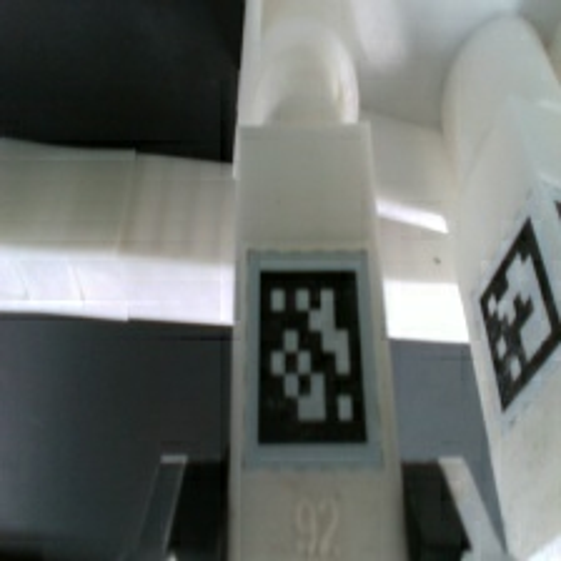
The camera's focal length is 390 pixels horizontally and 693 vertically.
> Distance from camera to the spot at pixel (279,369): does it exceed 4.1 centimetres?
yes
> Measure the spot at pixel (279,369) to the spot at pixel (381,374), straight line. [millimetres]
19 millimetres
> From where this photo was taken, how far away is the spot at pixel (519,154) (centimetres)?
9.9 centimetres
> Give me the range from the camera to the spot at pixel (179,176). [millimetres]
148 millimetres
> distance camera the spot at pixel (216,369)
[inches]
8.7 inches
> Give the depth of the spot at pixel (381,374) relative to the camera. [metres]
0.072 metres
